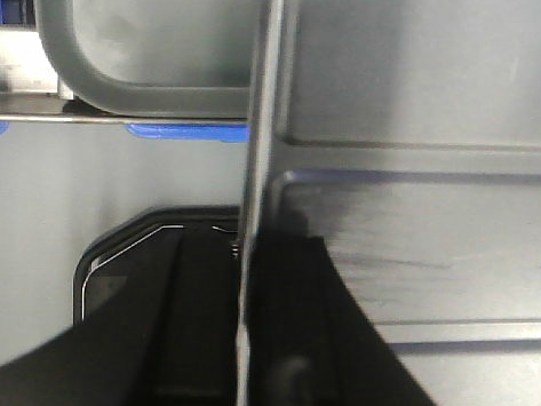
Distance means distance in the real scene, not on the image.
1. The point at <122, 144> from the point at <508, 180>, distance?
Around 87.2cm.
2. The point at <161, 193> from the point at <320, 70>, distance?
Around 91.4cm.
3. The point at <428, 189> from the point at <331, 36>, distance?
Around 4.4cm.
